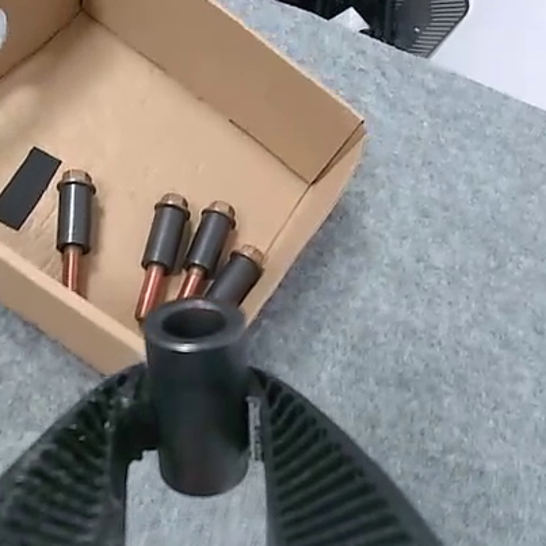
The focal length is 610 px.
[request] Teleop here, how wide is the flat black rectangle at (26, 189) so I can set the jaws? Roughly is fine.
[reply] 2 centimeters
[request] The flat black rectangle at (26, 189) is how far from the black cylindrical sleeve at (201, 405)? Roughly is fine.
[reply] 25 centimeters
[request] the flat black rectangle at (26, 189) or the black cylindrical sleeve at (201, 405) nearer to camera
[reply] The black cylindrical sleeve
